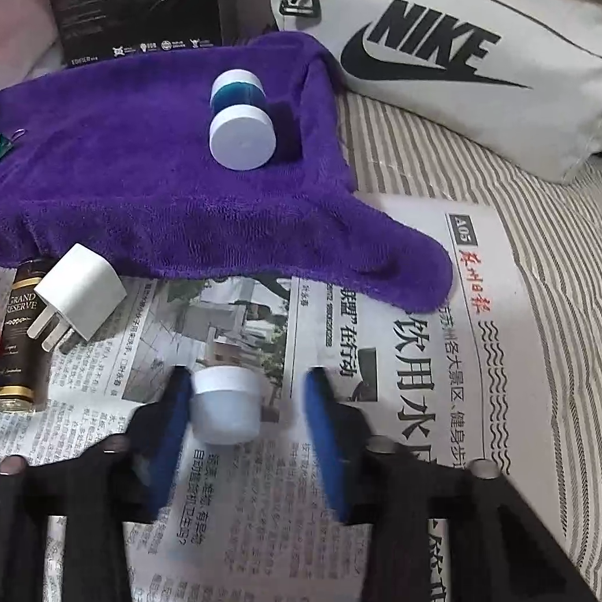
Q1. Of the Grand Reserve bottle and the small white jar, which one is farther from the camera?
A1. the Grand Reserve bottle

Q2. I'd like to know the distance between the Grand Reserve bottle at (19, 333) and the Nike bag at (444, 38). Roughly is fine. Say it as you would aloud.
A2. three hundred eight millimetres

Q3. Which has the larger depth value, the Nike bag or the white charger plug?
A3. the Nike bag

Q4. How far should the jaws open to grab the small white jar? Roughly is fine. Say it as you would aloud.
A4. twenty-two millimetres

